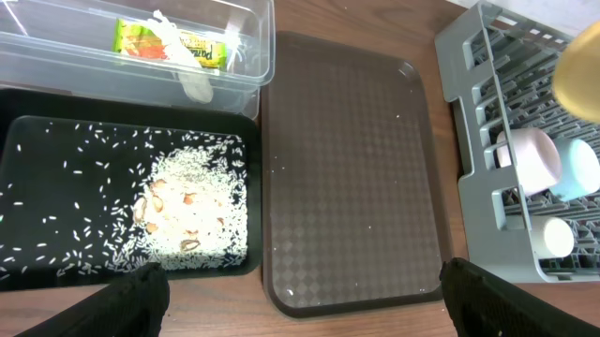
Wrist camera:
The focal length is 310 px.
* **measured depth of the rice at (197,215) (inches):** 13.9
* **measured depth of the black container at (20,131) (inches):** 12.3
* **measured depth of pixel (202,142) (inches):** 15.0
* **measured depth of pixel (307,227) (inches):** 15.8
* **measured depth of pixel (376,79) (inches):** 20.6
